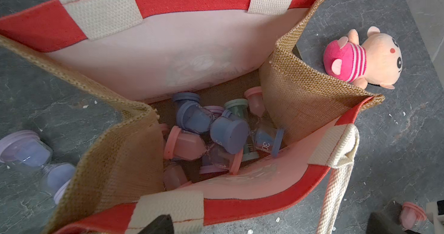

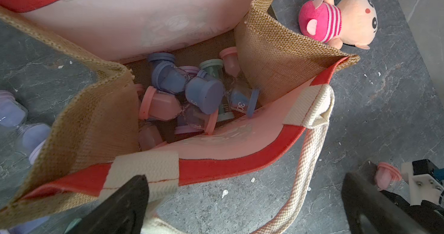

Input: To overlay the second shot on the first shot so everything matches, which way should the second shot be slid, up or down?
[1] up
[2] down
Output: [2]
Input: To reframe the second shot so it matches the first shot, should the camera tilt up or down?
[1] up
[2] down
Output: [1]
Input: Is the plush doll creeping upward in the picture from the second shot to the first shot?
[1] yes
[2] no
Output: [2]
